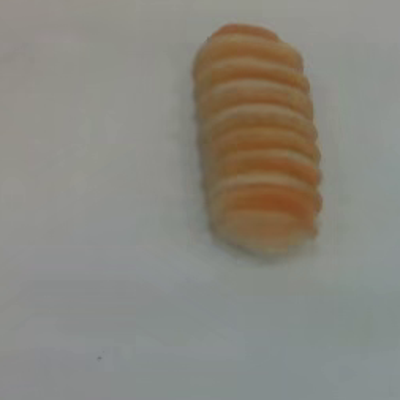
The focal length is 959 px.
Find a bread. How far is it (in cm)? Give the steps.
Position in the image: (258, 139)
Edges: (198, 146), (317, 133)
Size in pixels = √((317 − 198)² + (146 − 133)²) = 120 px
Physical size ≈ 6.4 cm
Depth = focal length × physical size / size in pixels = 959 × 6.4 / 120 = 51.1 cm
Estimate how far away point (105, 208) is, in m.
0.514
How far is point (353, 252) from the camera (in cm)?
51.4
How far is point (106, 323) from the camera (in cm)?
47.8
